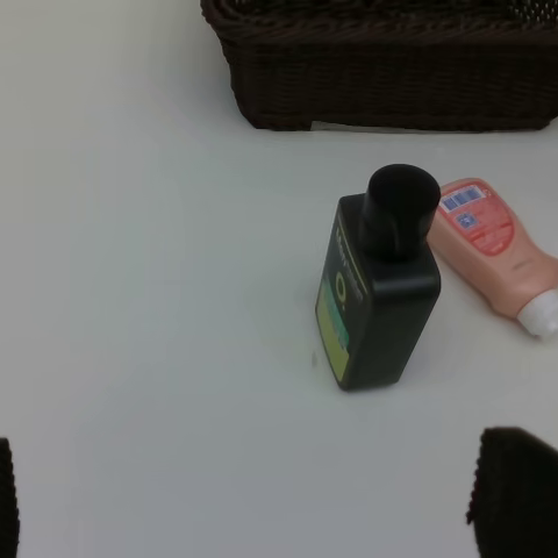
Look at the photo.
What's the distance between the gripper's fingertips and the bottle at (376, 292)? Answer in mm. 218 millimetres.
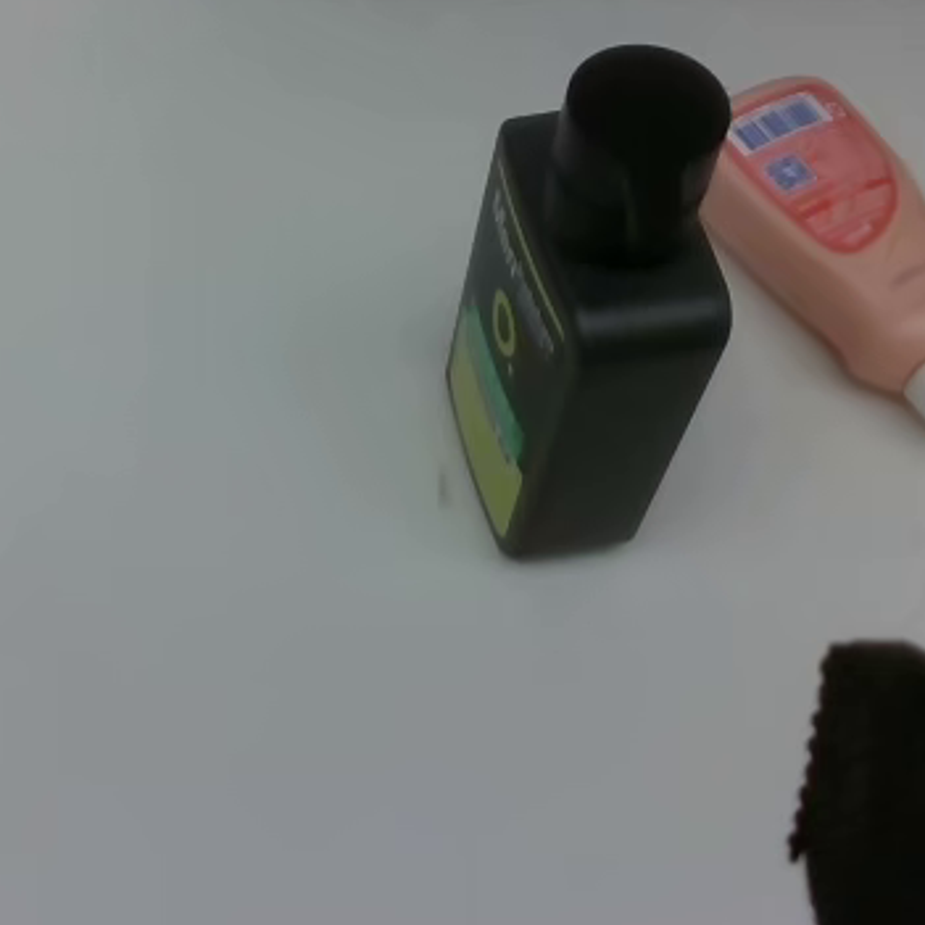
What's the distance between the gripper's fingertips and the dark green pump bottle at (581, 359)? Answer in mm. 219 millimetres.
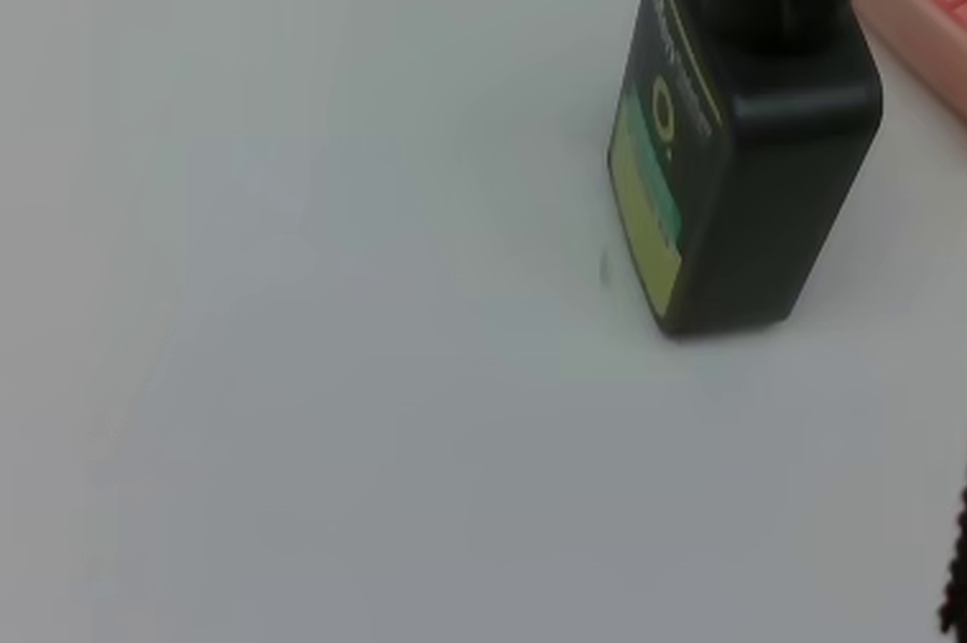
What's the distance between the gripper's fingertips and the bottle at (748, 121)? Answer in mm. 218 millimetres.
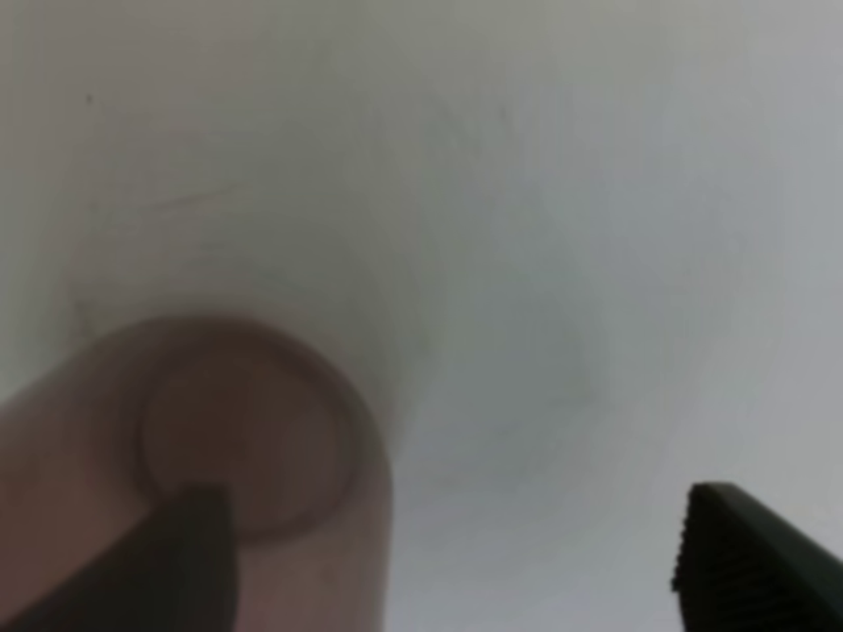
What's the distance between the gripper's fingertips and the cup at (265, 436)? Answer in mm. 52 millimetres.
